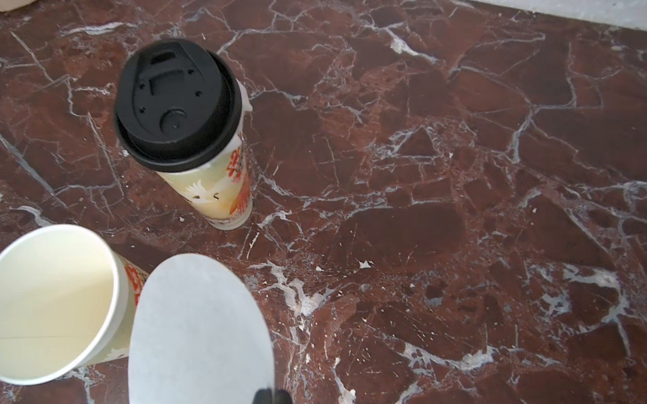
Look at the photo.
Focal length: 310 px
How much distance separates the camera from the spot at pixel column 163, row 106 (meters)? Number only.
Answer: 0.191
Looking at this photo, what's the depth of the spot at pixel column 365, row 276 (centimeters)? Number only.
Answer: 34.6
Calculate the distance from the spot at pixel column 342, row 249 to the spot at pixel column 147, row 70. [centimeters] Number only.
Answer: 24.8
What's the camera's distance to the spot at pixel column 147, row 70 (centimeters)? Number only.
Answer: 19.8
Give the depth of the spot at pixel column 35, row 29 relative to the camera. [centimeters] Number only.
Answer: 44.9
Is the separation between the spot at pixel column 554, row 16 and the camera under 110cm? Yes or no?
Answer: yes
